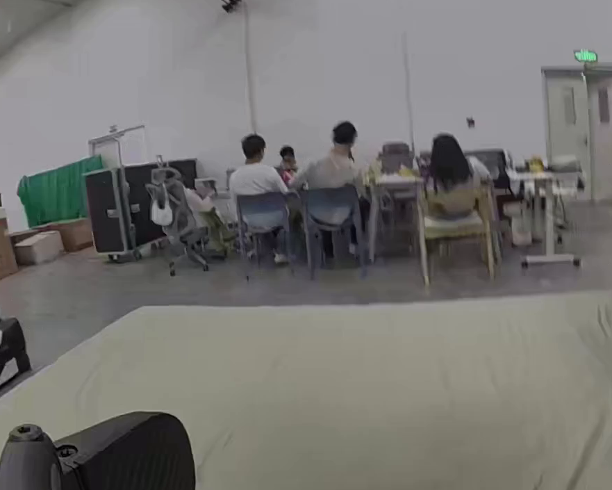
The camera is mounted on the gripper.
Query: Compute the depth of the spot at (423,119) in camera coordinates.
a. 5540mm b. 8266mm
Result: a
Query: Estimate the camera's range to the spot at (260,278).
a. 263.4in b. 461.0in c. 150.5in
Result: c
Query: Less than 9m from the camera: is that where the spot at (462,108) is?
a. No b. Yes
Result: b
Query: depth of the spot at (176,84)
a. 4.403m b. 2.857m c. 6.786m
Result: c
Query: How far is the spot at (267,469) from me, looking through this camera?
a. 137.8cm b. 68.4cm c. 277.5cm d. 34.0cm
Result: b
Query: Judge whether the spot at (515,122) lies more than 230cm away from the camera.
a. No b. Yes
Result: b
